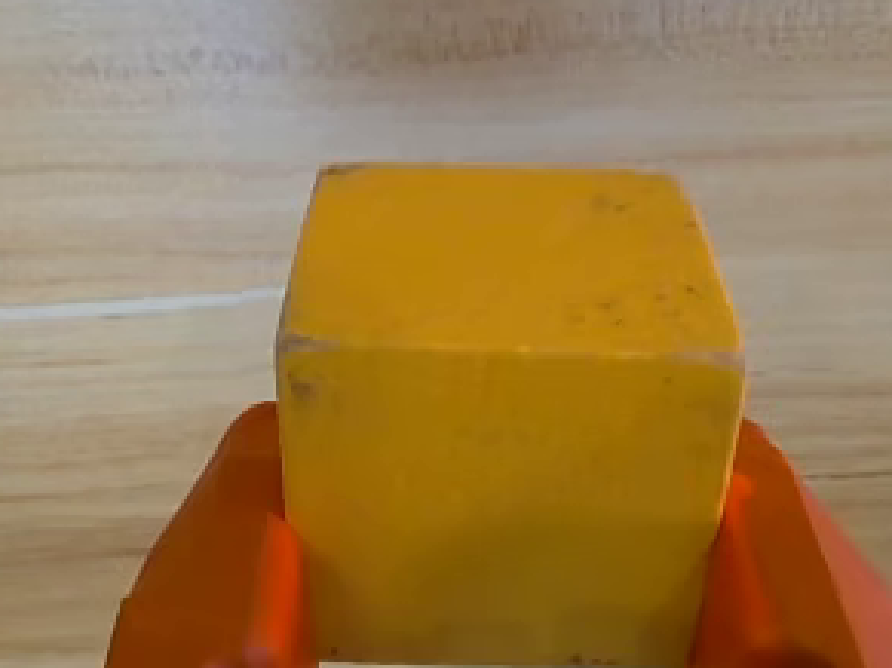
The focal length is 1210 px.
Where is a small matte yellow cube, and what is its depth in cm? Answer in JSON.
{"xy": [510, 360], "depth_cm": 10.8}
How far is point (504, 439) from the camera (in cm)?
11.3
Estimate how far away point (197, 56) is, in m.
0.202
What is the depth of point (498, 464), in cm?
11.5
